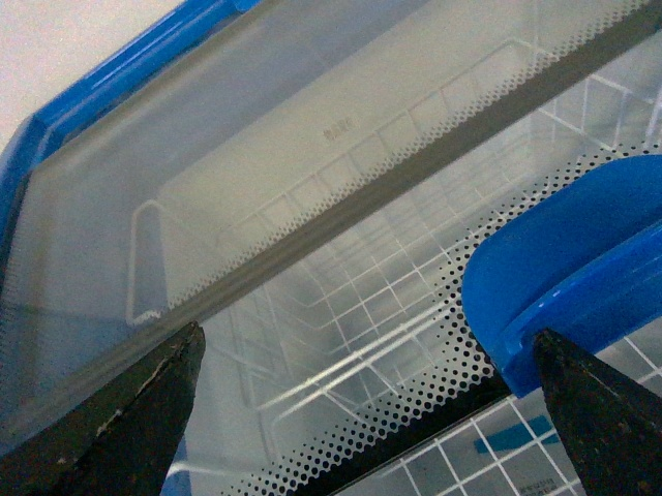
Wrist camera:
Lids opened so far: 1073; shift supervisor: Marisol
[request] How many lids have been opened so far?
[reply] 1073 lids
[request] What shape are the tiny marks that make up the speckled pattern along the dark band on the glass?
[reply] Round dots
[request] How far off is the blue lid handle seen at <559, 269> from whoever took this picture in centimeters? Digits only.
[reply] 10
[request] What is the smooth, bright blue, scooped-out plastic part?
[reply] A lid handle
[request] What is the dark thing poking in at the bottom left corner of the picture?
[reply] It is a black gripper finger.
